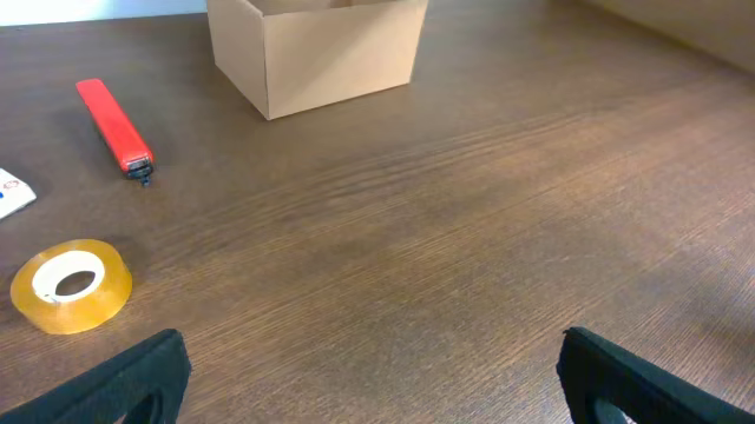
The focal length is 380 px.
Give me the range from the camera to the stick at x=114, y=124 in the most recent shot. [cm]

29.3

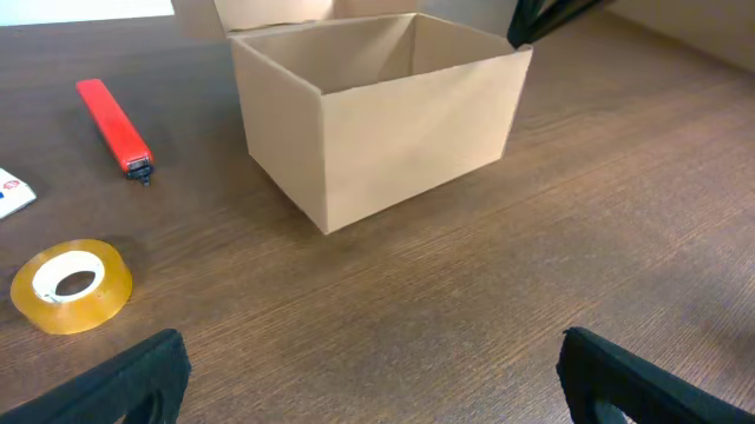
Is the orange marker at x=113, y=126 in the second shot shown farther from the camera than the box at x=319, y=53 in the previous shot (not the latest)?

no

